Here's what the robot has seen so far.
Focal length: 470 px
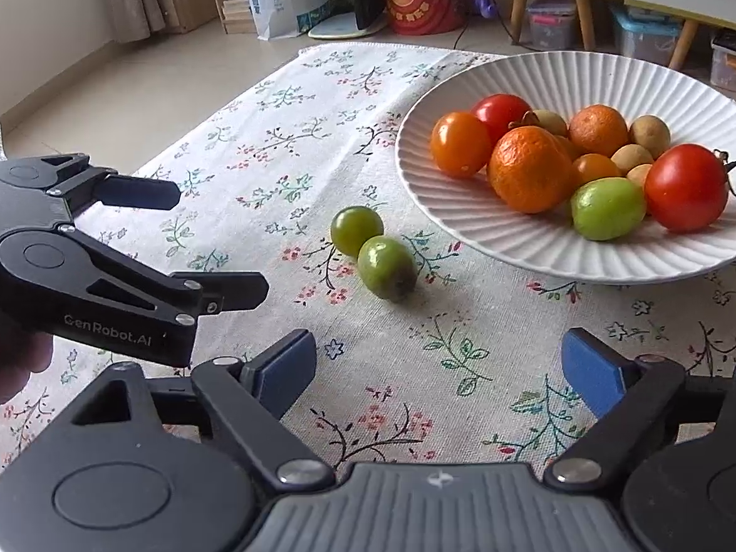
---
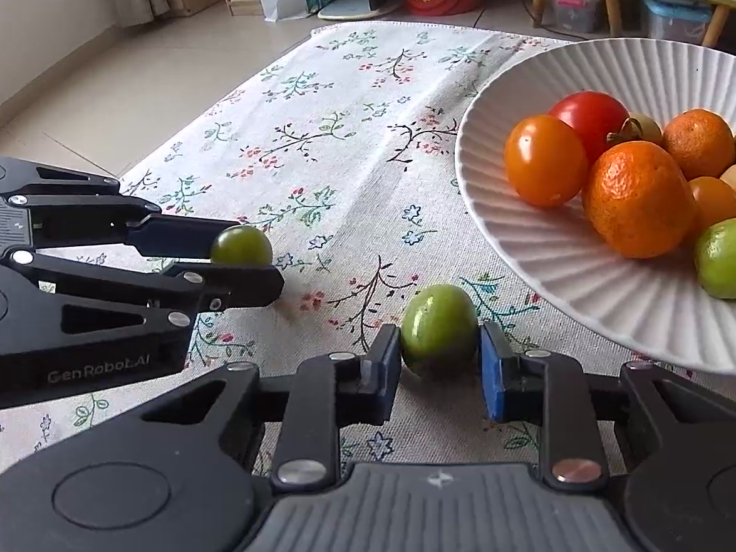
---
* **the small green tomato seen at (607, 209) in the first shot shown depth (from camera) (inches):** 7.5
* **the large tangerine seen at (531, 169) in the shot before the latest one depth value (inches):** 8.0
